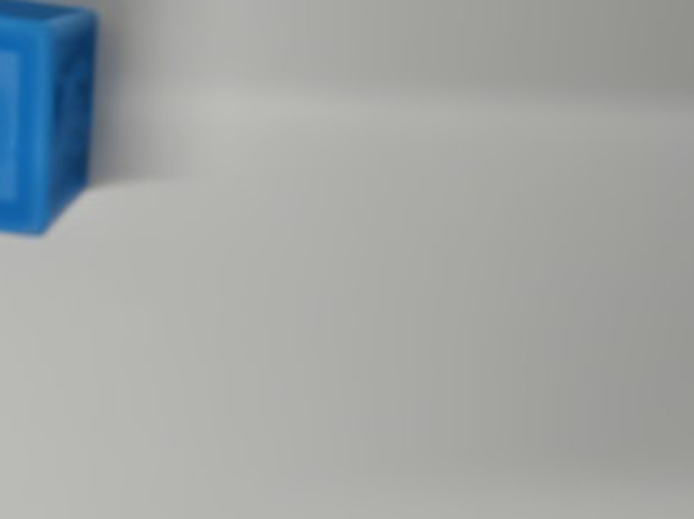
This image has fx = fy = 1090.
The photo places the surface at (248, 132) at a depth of 32.6 centimeters.
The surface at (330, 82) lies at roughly 32.2 centimeters from the camera.
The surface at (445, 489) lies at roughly 35.5 centimeters from the camera.
